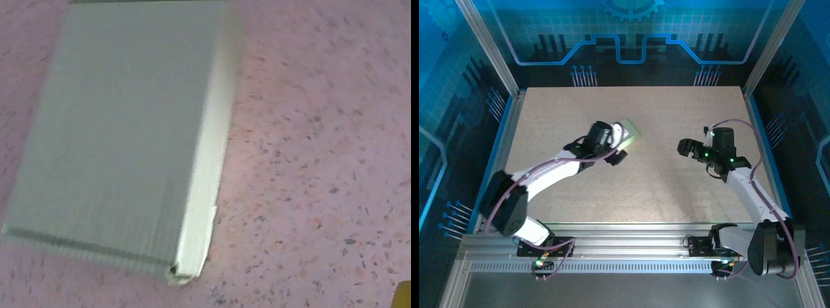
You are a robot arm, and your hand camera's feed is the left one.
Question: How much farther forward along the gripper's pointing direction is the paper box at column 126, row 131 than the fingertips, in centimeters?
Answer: roughly 13.1cm

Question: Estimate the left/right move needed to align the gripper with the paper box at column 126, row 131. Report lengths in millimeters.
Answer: left by 29mm

